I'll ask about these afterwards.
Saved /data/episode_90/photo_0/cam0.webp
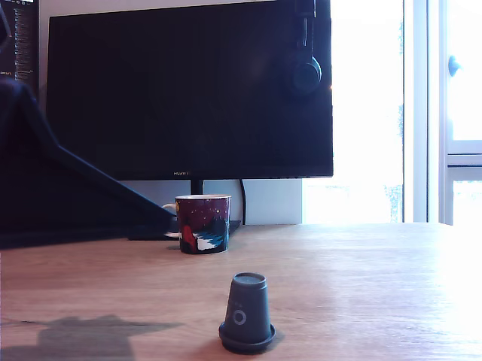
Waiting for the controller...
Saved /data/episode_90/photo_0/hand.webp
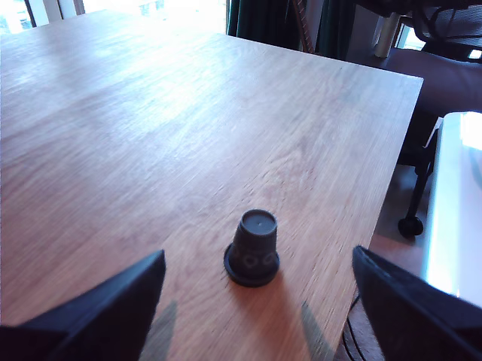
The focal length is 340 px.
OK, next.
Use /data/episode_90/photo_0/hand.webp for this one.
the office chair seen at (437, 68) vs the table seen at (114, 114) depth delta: 69.9 cm
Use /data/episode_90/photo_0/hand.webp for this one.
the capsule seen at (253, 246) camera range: 19.9 cm
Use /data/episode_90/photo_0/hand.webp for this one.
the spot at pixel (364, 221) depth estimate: 26.4 cm
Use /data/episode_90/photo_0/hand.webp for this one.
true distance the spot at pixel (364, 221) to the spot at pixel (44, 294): 22.2 cm
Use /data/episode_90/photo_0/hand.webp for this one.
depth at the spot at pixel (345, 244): 24.6 cm
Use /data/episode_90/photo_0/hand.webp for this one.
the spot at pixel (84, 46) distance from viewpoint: 52.5 cm
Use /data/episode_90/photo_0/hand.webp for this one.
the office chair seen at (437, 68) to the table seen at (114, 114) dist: 106.1 cm
